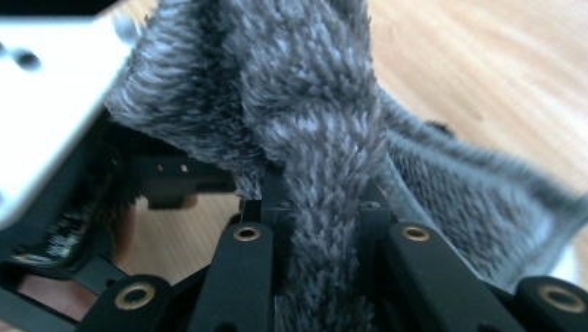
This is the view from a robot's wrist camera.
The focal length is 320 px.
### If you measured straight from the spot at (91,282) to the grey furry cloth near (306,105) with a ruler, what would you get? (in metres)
0.093 m

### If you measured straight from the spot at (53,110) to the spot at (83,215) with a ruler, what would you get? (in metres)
0.051 m

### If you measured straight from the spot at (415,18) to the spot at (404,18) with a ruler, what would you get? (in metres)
0.008 m

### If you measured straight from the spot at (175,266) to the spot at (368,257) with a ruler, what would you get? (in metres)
0.185 m

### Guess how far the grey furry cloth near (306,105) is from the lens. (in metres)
0.077 m

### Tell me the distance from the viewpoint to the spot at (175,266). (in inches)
8.8 in

